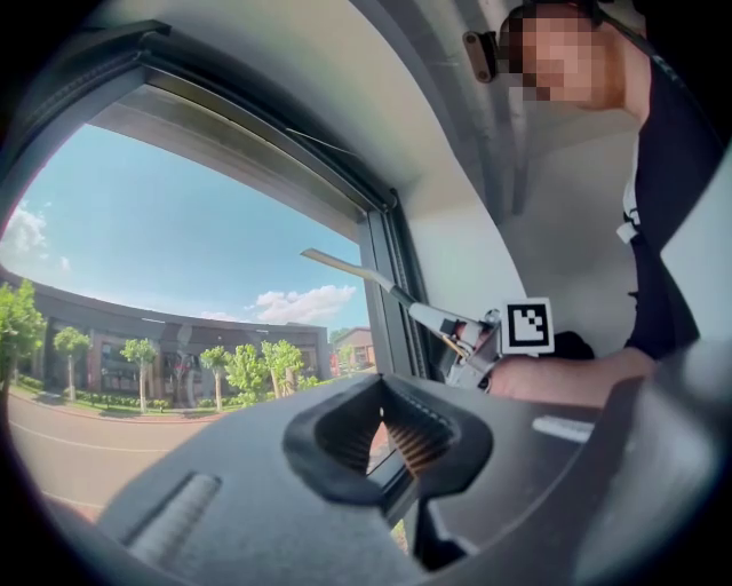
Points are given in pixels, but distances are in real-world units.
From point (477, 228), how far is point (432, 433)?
515 millimetres

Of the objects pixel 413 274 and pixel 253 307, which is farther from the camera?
pixel 413 274

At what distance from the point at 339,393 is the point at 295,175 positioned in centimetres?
51.9

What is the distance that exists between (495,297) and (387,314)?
298 mm

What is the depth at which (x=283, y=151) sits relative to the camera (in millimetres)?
333

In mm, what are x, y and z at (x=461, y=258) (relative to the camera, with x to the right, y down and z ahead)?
(252, -94, 448)

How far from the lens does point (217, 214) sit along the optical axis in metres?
0.25

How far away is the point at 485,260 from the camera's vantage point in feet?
1.33

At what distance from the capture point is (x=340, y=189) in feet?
1.58

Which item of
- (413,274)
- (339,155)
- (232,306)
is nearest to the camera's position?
(232,306)

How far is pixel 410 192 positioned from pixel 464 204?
21.8 centimetres

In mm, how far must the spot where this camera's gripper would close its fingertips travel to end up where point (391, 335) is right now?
386

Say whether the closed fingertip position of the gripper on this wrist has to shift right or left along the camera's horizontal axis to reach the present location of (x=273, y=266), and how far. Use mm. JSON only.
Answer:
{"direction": "left", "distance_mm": 211}

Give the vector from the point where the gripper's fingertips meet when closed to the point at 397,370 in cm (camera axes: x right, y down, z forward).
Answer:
(6.5, 16.6, 34.5)

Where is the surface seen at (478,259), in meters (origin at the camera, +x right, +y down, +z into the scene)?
(0.288, -0.087, 0.418)

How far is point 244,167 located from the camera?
0.954ft

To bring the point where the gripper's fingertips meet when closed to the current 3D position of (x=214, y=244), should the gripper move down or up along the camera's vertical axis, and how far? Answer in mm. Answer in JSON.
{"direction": "up", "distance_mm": 139}

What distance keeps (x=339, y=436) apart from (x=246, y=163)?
509mm

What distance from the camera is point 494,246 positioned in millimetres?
393

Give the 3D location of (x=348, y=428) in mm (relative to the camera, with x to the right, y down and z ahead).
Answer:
(-11, 67, 72)

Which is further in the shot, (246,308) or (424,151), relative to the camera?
(424,151)

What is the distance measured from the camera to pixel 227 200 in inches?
10.51

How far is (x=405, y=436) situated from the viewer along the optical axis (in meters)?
0.08

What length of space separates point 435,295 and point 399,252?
16.8 centimetres

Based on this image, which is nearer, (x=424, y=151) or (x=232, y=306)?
(x=232, y=306)

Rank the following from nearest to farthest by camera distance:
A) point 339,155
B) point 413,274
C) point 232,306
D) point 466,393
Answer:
point 466,393, point 232,306, point 339,155, point 413,274

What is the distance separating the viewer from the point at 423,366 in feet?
1.39
